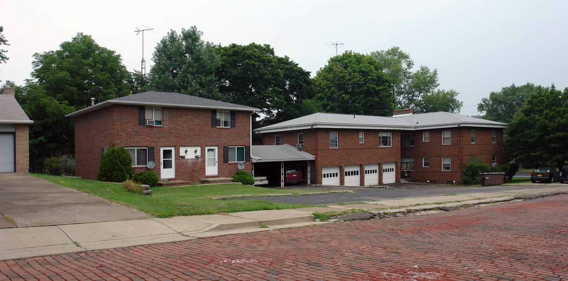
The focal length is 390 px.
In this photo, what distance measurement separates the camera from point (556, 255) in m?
7.09

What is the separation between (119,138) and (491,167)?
35.7m

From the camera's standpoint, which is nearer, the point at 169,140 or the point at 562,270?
the point at 562,270

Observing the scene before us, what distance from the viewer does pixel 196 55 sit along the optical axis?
1663 inches

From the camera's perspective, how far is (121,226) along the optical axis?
9188 mm

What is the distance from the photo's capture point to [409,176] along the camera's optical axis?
138 feet

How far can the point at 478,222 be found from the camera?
11586 millimetres

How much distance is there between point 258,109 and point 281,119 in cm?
2147

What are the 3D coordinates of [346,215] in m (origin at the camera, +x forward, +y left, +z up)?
(12.38, -2.00, -2.39)

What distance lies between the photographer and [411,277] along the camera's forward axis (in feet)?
18.5

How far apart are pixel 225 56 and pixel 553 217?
38.5 meters

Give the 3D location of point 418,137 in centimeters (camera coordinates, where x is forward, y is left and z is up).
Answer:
(4131, -1440, 37)

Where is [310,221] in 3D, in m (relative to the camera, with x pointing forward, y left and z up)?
(11.42, -0.79, -2.39)

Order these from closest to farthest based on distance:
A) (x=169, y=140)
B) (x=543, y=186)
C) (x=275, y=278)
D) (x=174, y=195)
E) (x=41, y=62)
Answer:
(x=275, y=278), (x=174, y=195), (x=169, y=140), (x=543, y=186), (x=41, y=62)

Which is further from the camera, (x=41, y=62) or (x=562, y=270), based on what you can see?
(x=41, y=62)

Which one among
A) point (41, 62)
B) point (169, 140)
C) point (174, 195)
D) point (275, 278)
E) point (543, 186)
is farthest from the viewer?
point (41, 62)

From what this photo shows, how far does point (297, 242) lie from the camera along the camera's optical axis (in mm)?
8477

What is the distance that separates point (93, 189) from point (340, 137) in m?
22.6

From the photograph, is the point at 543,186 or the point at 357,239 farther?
the point at 543,186

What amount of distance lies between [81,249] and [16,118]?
2349cm

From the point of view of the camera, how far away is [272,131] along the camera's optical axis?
3706 cm

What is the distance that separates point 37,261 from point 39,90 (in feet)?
108

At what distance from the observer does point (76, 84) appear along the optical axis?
36.2 m
